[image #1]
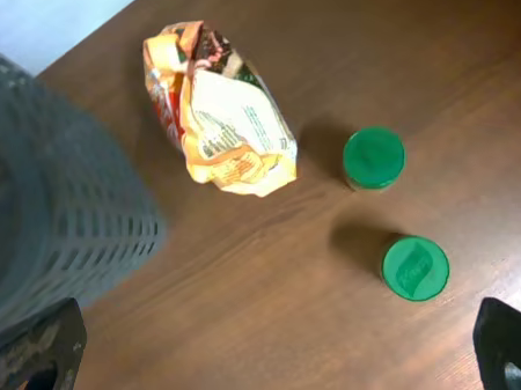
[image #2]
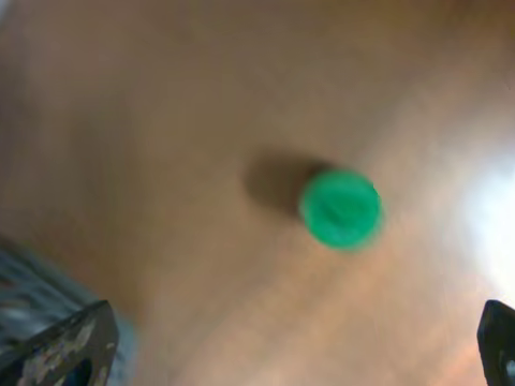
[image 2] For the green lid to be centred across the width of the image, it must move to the left.
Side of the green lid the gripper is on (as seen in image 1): left
